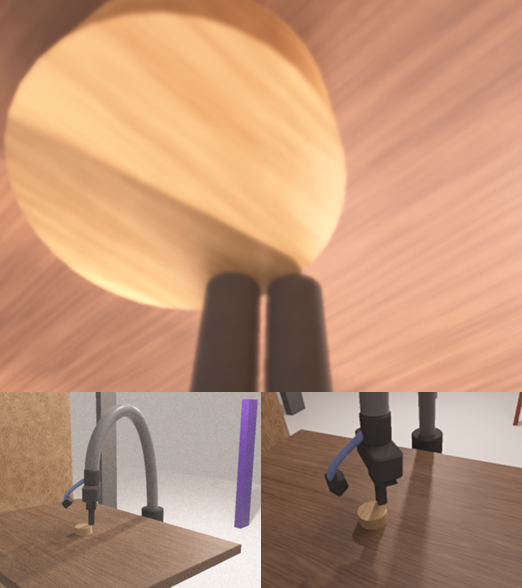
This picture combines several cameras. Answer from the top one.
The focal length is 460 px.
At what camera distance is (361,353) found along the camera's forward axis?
137 millimetres

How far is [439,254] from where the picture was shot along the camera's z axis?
0.380 ft

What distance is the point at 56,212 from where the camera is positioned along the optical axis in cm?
8.1

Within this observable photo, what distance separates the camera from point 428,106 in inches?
3.76

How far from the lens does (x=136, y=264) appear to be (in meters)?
0.09

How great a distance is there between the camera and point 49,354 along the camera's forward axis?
0.14 meters

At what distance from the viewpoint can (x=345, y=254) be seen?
116 millimetres
